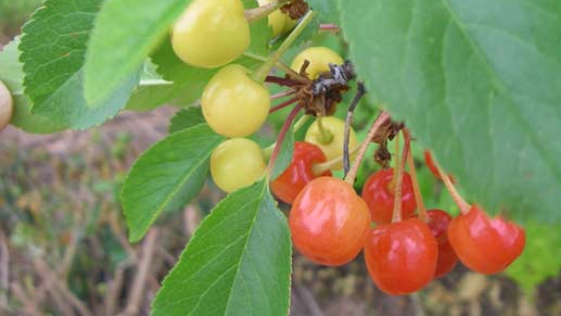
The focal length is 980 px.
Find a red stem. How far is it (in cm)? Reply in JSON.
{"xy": [415, 179], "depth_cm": 24.4}
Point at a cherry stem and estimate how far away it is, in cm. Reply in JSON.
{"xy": [349, 125], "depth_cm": 23.9}
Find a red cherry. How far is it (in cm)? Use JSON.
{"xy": [329, 222], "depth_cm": 21.7}
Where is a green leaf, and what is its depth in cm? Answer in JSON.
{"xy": [476, 50], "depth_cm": 17.9}
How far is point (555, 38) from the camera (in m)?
0.18
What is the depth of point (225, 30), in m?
0.21
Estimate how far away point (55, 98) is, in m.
0.23
